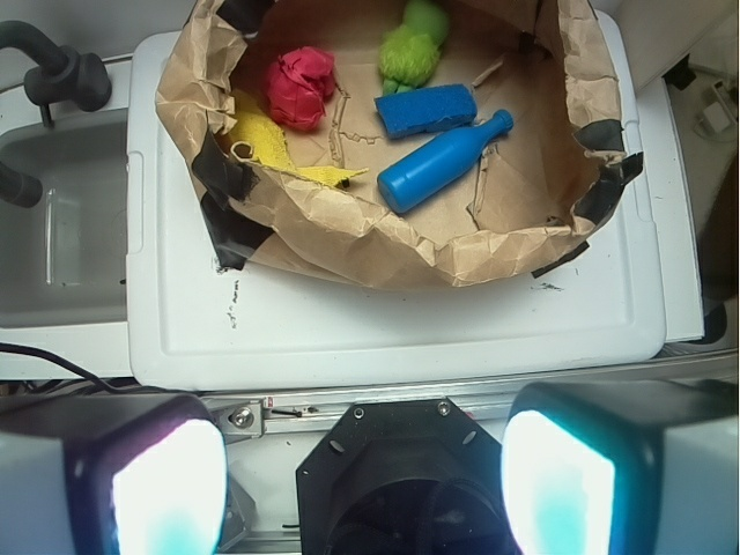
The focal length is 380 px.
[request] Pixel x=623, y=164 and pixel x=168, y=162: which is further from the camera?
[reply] pixel x=168, y=162
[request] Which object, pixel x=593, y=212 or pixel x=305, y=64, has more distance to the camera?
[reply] pixel x=305, y=64
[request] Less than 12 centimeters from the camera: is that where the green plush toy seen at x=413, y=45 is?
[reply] No.
